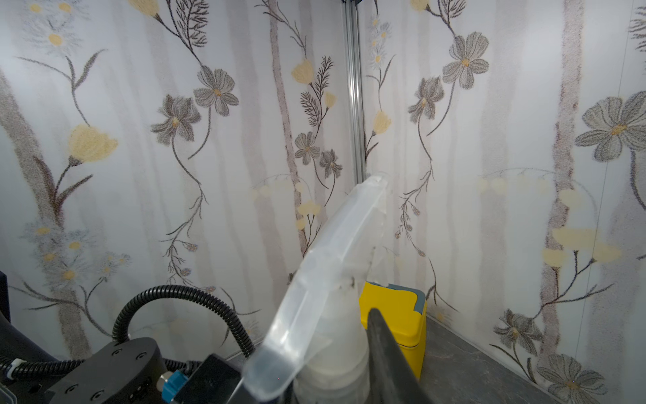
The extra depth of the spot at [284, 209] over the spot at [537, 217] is 27cm.
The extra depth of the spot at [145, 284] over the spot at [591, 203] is 16cm.
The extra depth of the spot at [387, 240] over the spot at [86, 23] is 37cm.
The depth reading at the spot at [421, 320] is 50cm.
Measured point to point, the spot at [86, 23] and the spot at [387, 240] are 94cm apart.
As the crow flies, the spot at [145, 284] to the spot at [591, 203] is 96cm.
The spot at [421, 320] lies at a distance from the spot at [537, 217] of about 31cm.
